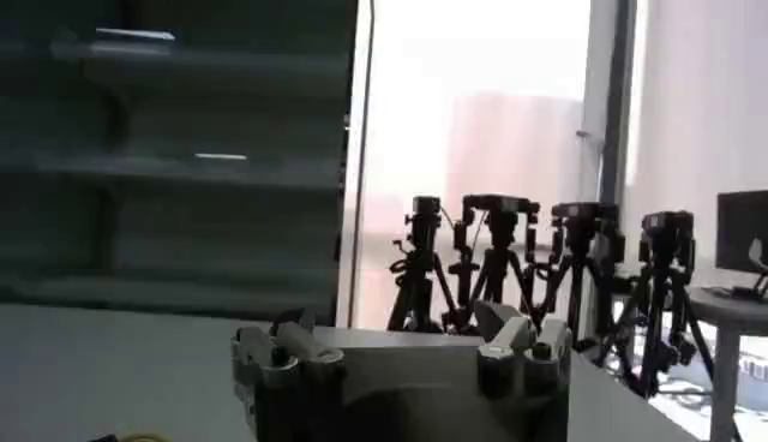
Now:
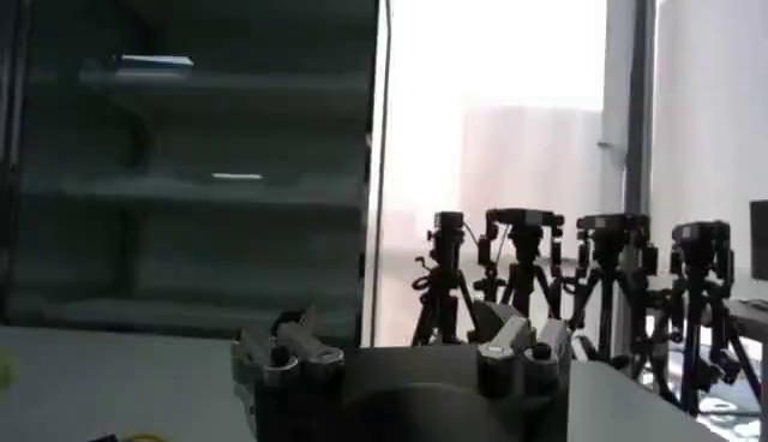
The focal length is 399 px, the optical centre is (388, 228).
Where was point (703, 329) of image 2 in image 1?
[665, 314]
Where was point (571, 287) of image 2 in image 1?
[544, 273]
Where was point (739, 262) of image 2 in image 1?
[703, 251]
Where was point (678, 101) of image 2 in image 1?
[655, 94]
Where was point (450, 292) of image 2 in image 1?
[426, 275]
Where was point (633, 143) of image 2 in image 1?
[610, 134]
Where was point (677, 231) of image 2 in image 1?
[646, 220]
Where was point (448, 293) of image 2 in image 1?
[423, 276]
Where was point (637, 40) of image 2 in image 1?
[618, 32]
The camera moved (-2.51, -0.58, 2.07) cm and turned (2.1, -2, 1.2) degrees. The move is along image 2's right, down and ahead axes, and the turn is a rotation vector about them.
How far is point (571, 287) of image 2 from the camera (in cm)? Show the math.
Match in image 1: (544, 273)
Lens distortion: small
Corrected for the turn = (544, 273) rotated by (-2.1, 2, -1.2) degrees = (562, 285)
Disparity in x = 562 - 571 = -9 px, too small to triangulate
Depth ≈ 138.0 cm
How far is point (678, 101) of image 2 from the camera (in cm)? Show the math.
Match in image 1: (655, 94)
Lens distortion: small
Corrected for the turn = (655, 94) rotated by (-2.1, 2, -1.2) degrees = (669, 101)
Disparity in x = 669 - 678 = -9 px, too small to triangulate
Depth ≈ 165.7 cm
